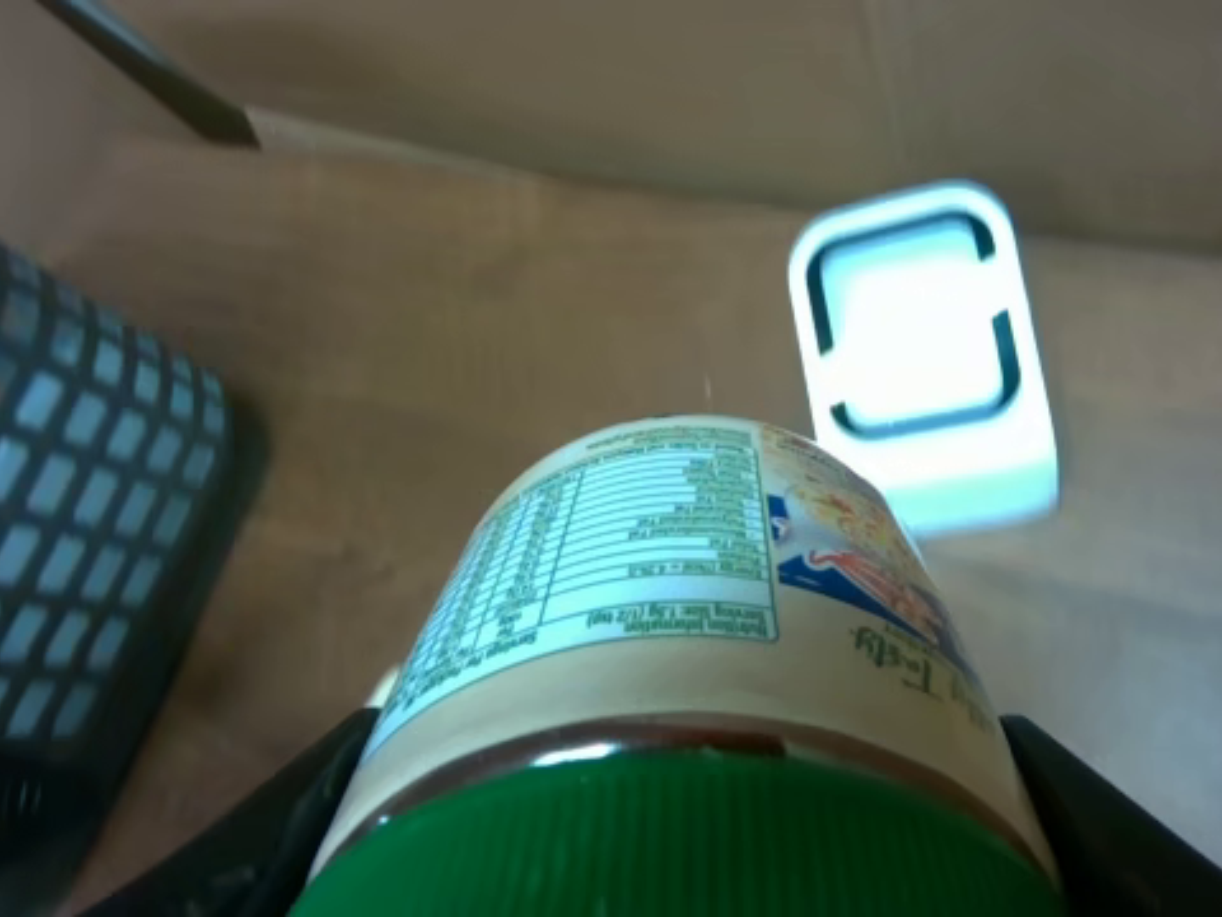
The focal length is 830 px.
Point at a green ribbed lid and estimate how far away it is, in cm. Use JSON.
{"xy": [681, 831], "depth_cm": 5.5}
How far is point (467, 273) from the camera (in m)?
0.528
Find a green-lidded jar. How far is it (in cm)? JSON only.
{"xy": [686, 737], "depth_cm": 6.1}
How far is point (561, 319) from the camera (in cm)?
48.7
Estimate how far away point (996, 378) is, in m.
0.311
